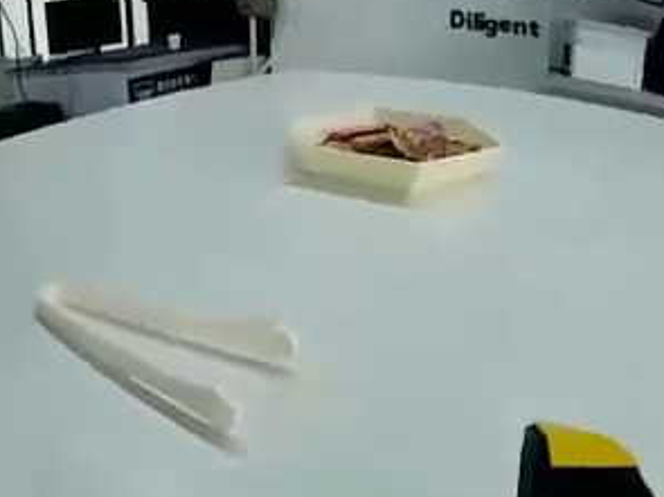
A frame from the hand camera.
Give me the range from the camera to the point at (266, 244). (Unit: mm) 305
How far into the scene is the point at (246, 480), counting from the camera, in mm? 146
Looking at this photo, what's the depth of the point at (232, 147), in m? 0.512
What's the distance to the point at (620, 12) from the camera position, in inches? 76.6
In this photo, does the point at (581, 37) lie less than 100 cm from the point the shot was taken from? nope
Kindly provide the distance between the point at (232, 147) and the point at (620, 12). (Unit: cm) 246.6
